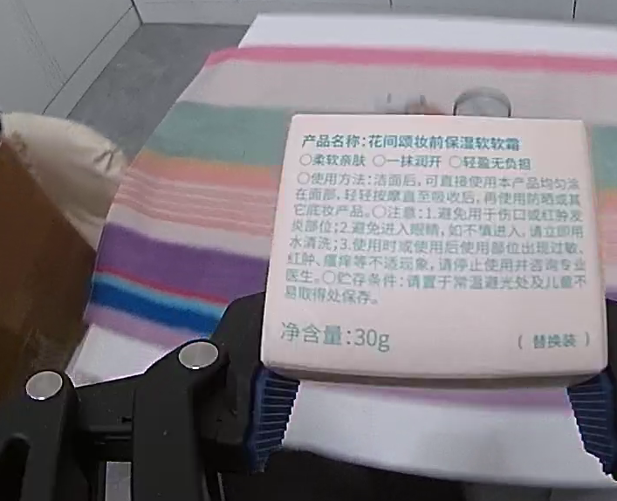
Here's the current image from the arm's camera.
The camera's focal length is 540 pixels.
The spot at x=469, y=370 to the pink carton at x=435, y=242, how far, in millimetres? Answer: 19 millimetres.
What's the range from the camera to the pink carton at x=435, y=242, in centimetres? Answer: 8 centimetres.
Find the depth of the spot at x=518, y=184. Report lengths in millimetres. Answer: 75 millimetres.
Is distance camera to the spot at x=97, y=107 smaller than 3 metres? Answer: Yes.
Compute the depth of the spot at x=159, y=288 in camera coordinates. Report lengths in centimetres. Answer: 53 centimetres.
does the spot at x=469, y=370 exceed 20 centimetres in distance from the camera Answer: No.
